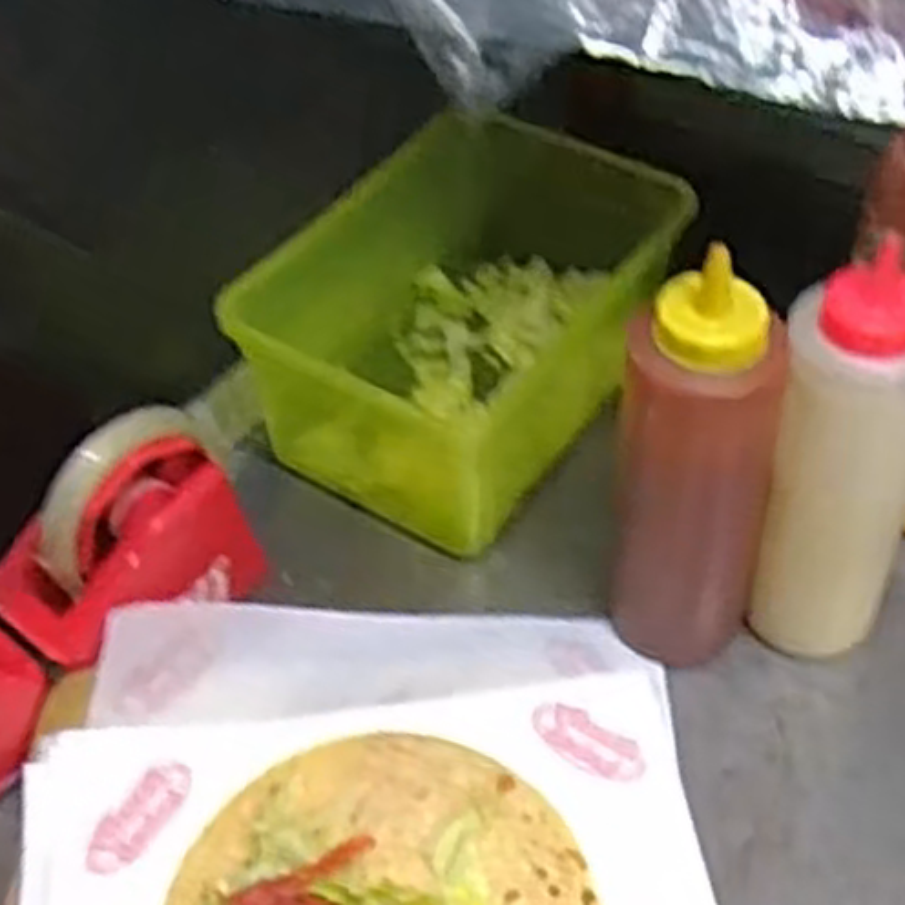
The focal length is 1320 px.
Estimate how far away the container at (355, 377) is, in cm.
66.7
